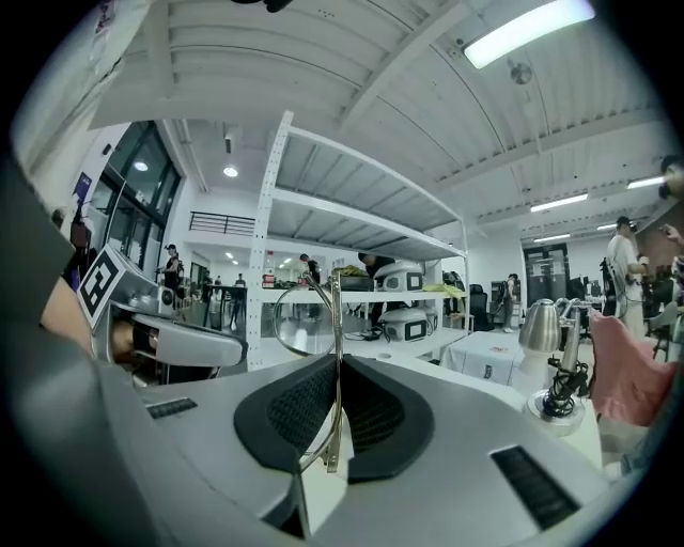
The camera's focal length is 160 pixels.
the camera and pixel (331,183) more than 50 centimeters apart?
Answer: yes
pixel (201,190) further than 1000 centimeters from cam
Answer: no
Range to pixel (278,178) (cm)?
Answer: about 108.9 centimeters
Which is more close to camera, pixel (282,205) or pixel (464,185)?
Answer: pixel (282,205)
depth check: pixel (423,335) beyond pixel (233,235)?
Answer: no
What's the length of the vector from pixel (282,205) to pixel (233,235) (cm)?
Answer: about 630.3 centimeters
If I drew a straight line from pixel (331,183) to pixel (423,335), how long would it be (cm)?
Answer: about 143.3 centimeters
